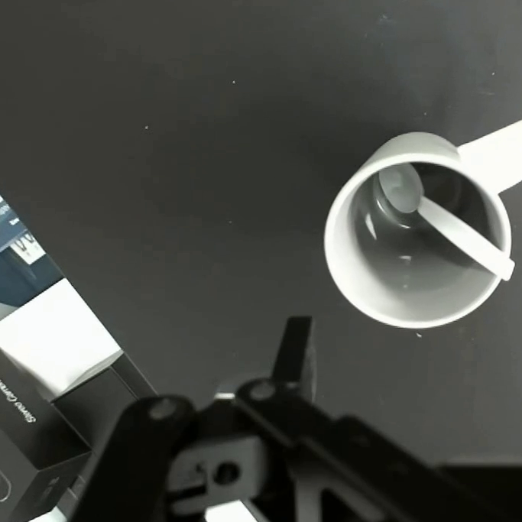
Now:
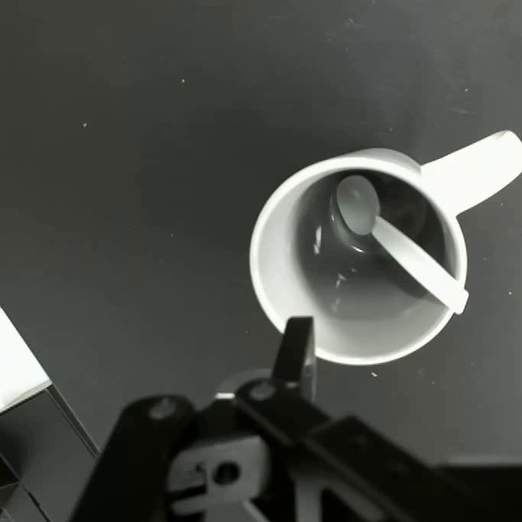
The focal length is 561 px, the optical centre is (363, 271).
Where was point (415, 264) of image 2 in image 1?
[462, 238]
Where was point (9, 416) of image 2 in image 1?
[77, 393]
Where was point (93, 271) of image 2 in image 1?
[161, 258]
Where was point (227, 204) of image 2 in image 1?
[279, 191]
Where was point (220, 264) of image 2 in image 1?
[275, 245]
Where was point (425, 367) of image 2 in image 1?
[464, 326]
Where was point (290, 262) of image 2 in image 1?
[353, 245]
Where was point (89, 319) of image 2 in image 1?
[160, 301]
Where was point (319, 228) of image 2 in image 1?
[368, 211]
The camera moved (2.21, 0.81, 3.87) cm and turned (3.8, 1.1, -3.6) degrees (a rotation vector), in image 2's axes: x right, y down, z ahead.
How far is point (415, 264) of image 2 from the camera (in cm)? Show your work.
In image 1: (462, 238)
Lens distortion: small
Without the rotation = (462, 238) rotated by (-3.8, -1.1, 3.6) degrees = (452, 281)
Disparity in x = 452 - 415 = 37 px
Pixels from centre = 452 - 363 = 89 px
Depth = (focal length × move right - pixels from centre × move ahead) / disparity = (561 × 2.21 - 89 × 3.87) / 37 = (1239.81 - 344.43) / 37 = 895.38 / 37 = 24.2 cm
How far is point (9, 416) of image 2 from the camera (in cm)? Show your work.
In image 1: (77, 393)
Lens distortion: small
Without the rotation = (77, 393) rotated by (-3.8, -1.1, 3.6) degrees = (50, 415)
Disparity in x = 50 - 9 = 41 px
Pixels from centre = 50 - 363 = -313 px
Depth = (focal length × move right - pixels from centre × move ahead) / disparity = (561 × 2.21 - (-313) × 3.87) / 41 = (1239.81 - (-1211.31)) / 41 = 2451.12 / 41 = 59.8 cm
